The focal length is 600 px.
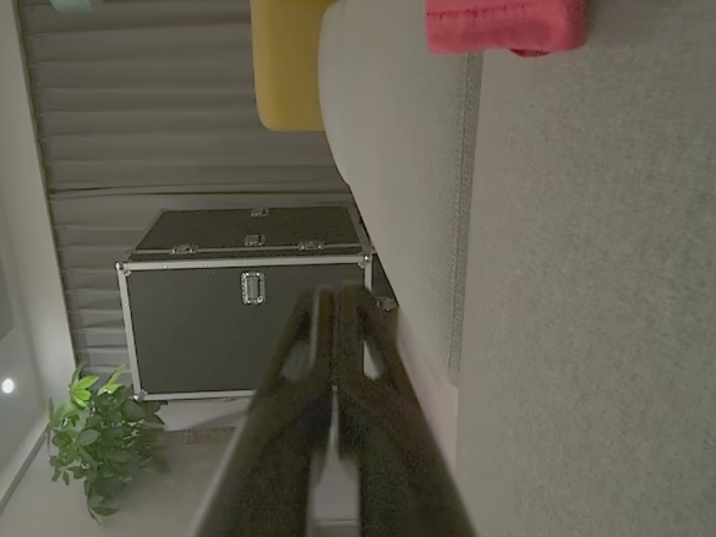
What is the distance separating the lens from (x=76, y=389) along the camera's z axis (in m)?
3.429

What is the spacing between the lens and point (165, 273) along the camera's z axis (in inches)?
106.35

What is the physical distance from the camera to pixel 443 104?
1.899ft

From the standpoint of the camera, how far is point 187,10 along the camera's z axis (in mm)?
3349

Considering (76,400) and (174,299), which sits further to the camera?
(76,400)

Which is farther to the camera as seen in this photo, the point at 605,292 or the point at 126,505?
the point at 126,505

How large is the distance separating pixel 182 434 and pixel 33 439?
106.5cm

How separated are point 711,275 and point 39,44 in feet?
12.931

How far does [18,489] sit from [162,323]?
1.595m

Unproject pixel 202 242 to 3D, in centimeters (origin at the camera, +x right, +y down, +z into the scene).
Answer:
(-76.8, -12.7, 294.0)

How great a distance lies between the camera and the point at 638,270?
0.648 feet

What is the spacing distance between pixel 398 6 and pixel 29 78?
134.72 inches

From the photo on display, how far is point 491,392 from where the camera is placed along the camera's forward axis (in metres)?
0.344

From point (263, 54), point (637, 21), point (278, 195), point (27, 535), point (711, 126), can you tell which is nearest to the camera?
point (711, 126)

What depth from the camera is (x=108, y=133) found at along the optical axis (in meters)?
3.552

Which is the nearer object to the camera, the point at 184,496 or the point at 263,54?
the point at 263,54

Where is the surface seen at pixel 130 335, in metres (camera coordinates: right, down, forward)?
(-1.070, 0.317, 2.789)

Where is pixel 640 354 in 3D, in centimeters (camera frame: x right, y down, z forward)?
(9.0, 2.7, 19.7)

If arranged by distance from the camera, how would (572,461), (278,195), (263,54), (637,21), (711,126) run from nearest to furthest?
(711,126) → (637,21) → (572,461) → (263,54) → (278,195)

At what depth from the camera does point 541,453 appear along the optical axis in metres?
0.272

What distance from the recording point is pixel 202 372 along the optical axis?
2.905 metres

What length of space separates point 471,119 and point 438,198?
8.8 centimetres

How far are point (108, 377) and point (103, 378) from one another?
5.4 centimetres
